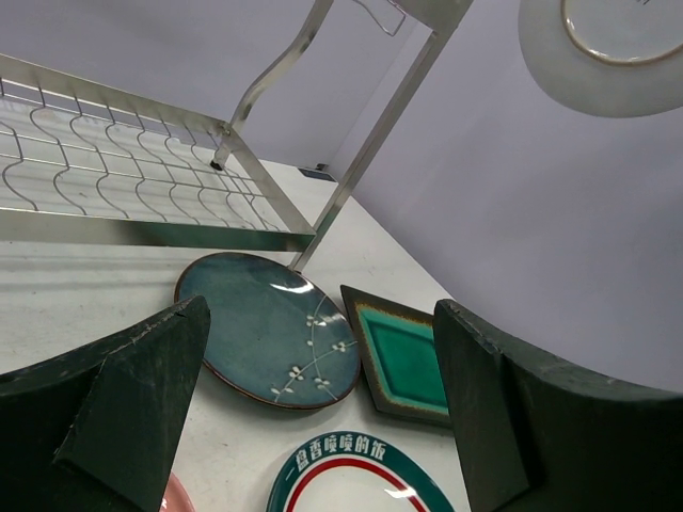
> Which side would I find the dark teal plate located at (281,346) on relative to my fingers, left or right?
left
> What's the distance from my viewpoint to the dark teal plate located at (281,346)?
0.445 m
> Give the horizontal offset in the image from the fingertips to the square green plate located at (395,335).
right by 0.089 m
